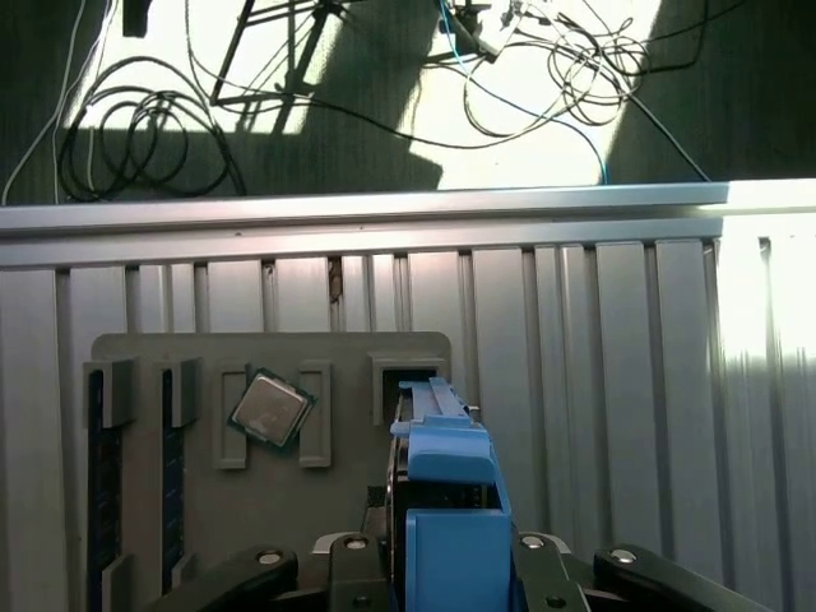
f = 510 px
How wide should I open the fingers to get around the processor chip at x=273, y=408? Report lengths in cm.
3.5 centimeters
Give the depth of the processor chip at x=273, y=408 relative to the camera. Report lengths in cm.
28.3 centimeters
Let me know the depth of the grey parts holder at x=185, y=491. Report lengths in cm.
28.7 centimeters
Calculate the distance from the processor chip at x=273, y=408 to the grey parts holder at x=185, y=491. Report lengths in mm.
72 millimeters
